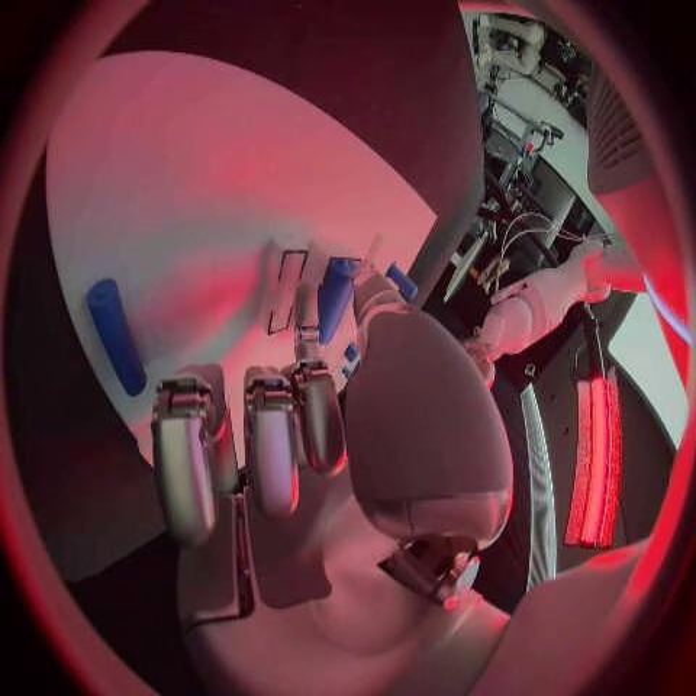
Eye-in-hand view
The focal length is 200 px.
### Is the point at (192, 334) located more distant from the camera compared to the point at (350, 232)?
nope

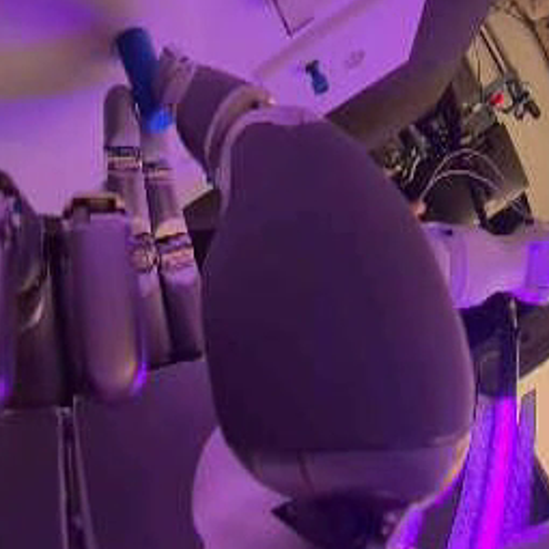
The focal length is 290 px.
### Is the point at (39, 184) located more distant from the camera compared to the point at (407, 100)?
nope

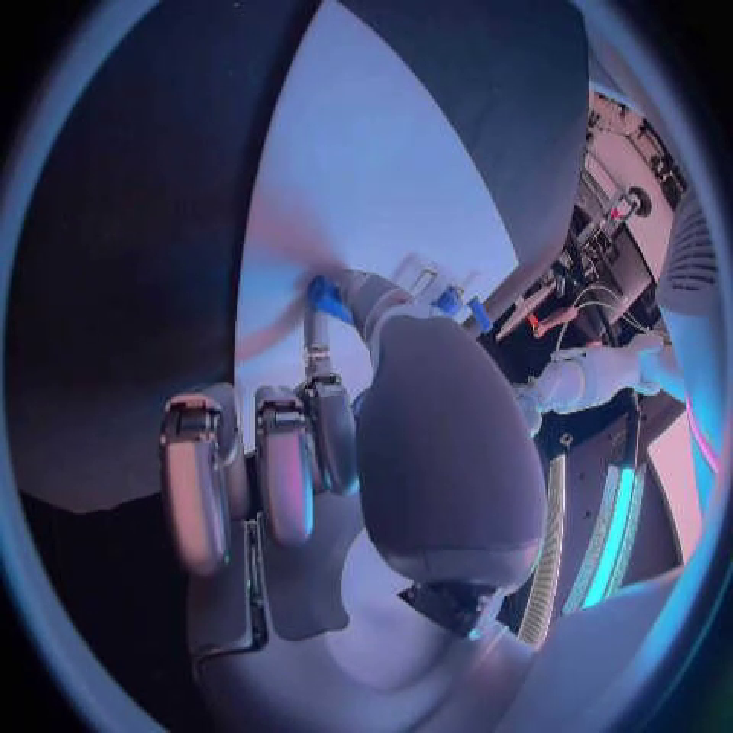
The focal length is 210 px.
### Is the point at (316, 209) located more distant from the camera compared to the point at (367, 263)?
nope

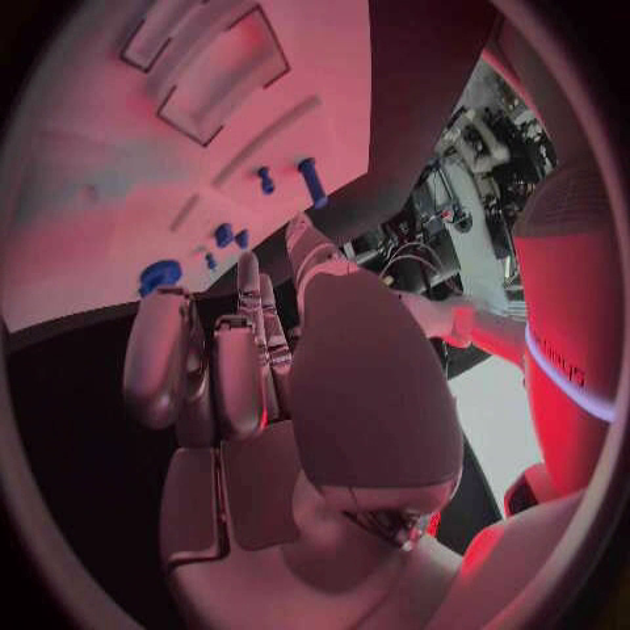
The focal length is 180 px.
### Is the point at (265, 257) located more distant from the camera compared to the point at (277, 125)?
yep

